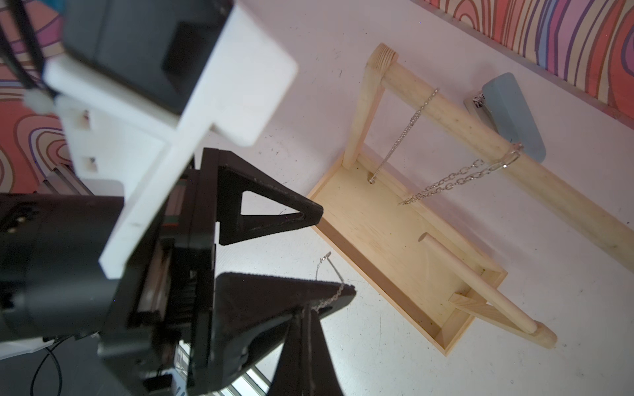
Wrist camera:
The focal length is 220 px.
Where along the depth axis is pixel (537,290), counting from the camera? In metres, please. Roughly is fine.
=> 0.36
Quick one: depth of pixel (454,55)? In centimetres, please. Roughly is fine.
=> 44
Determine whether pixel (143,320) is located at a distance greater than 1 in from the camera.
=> Yep
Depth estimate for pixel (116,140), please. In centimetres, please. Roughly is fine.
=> 7
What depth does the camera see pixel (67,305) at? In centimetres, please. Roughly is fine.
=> 9
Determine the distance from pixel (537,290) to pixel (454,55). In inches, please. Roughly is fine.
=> 16
